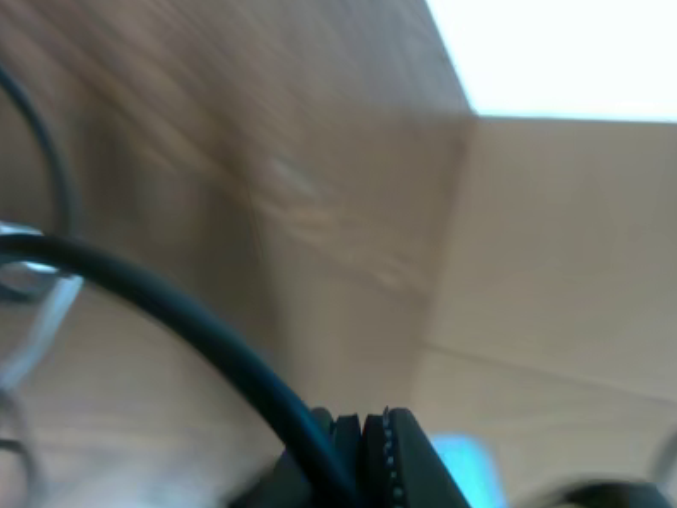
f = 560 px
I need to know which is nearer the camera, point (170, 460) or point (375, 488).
point (375, 488)
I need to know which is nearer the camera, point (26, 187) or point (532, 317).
point (26, 187)
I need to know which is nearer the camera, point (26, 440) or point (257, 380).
point (257, 380)
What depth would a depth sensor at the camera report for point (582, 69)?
~79.0 cm
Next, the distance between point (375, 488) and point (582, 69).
~85.2 cm
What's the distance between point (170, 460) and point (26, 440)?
~12.4 cm
